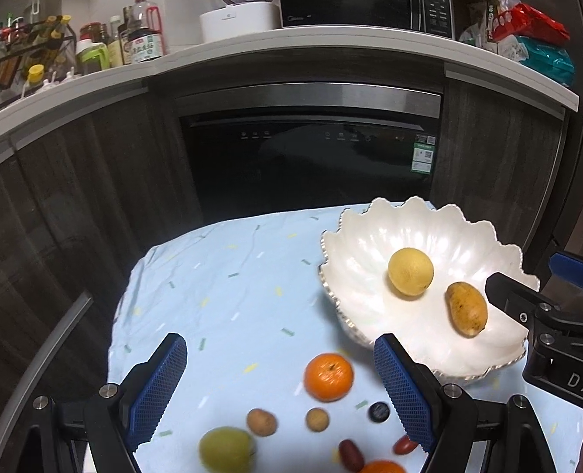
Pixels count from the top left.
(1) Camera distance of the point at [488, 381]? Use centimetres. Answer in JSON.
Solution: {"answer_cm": 20.2}
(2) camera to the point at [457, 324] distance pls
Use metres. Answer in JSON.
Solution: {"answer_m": 0.250}
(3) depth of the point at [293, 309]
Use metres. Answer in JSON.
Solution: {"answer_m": 0.311}
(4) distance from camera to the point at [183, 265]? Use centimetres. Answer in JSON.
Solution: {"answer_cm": 37.8}
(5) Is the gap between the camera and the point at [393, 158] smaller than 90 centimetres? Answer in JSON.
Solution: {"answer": true}
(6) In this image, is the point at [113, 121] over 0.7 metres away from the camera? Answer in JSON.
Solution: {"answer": false}
